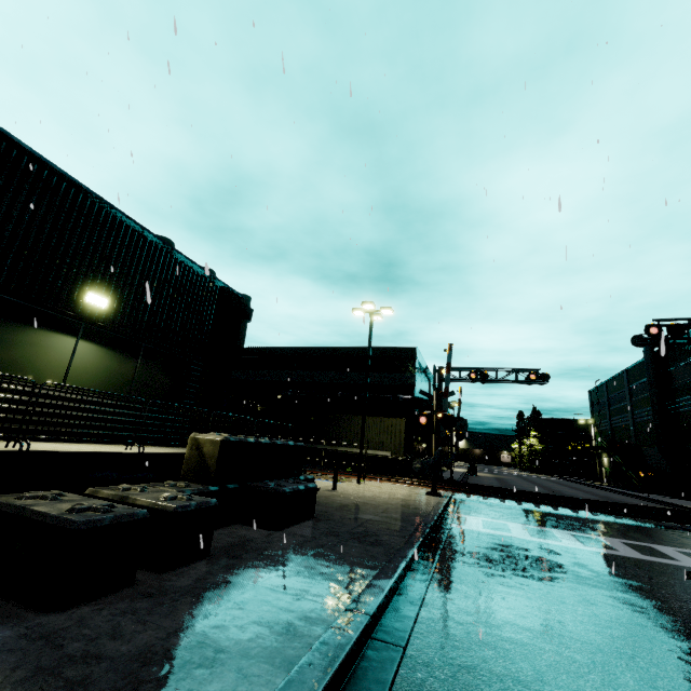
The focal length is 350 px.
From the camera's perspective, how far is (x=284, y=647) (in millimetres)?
3312

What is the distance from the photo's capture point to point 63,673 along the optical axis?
8.83ft

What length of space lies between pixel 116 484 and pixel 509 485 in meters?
34.6

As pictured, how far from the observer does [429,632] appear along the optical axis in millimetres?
4395

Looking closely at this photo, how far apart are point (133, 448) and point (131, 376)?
1.93 meters

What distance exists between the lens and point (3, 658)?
2.79 metres

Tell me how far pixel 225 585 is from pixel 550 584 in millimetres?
6030

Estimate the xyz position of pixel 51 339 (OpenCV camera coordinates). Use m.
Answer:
(-5.81, -0.12, 6.82)

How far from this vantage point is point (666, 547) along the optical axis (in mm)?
11094

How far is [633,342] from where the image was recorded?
684 inches

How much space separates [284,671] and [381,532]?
563cm

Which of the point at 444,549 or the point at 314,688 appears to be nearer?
the point at 314,688

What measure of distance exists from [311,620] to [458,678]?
161 cm

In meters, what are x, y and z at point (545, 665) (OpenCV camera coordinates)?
(2.27, 3.63, 3.92)

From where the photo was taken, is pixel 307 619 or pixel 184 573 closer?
pixel 307 619

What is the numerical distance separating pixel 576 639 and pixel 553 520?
11590 millimetres

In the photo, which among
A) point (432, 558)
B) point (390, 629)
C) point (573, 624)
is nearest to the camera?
point (390, 629)

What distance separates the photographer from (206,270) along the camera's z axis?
2.44 m

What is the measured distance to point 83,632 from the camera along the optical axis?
323 cm

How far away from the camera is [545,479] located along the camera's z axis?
2057 inches

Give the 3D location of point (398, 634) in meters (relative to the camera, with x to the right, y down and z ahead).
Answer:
(0.64, 3.45, 4.13)

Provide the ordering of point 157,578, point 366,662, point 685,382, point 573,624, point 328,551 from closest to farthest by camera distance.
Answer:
point 366,662
point 157,578
point 573,624
point 328,551
point 685,382

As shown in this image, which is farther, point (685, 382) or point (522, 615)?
point (685, 382)
